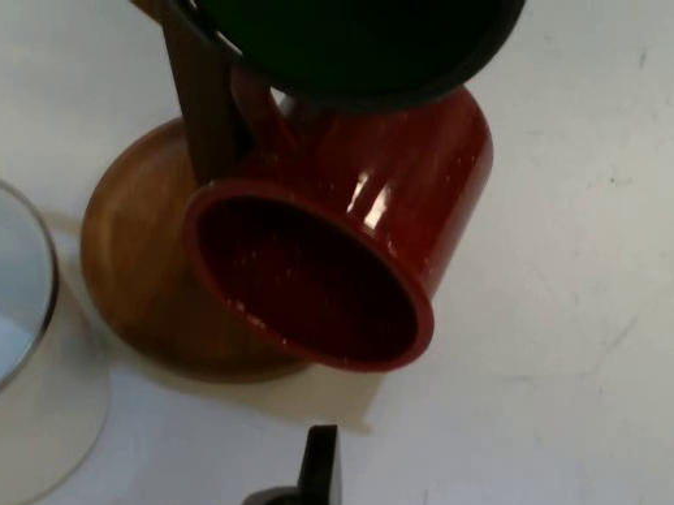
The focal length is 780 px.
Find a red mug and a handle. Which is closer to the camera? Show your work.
Red mug: pixel (324, 241), depth ≈ 34.4 cm
Handle: pixel (276, 139), depth ≈ 26.3 cm
Comparison: 26.3 < 34.4
Closer to the camera: handle
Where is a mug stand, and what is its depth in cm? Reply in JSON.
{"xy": [146, 292], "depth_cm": 36.7}
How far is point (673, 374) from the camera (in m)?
0.37
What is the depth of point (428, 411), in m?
0.35
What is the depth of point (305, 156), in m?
0.26
